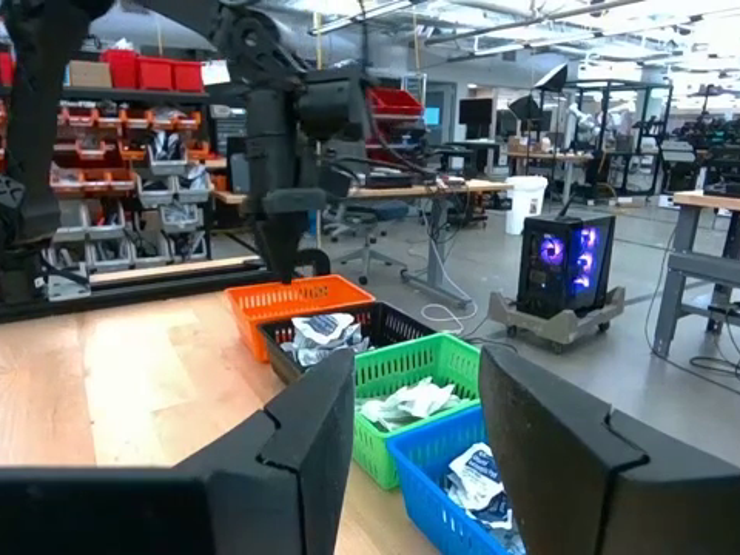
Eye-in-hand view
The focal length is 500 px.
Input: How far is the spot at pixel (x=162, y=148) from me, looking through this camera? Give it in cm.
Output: 201.0 centimetres
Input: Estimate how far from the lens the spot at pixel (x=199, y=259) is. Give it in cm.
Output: 221.3 centimetres
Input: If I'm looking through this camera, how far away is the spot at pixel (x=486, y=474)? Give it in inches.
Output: 12.4 inches
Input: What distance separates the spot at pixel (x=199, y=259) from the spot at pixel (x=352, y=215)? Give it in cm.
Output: 114.2 centimetres
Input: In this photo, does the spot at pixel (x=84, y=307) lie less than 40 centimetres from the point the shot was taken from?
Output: No
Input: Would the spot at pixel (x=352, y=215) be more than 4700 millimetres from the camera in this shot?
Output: No
